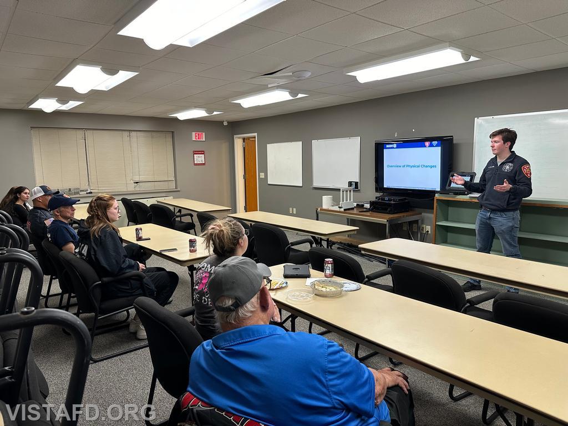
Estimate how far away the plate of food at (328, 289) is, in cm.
220.3
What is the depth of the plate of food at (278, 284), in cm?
234.0
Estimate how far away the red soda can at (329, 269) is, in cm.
248.4
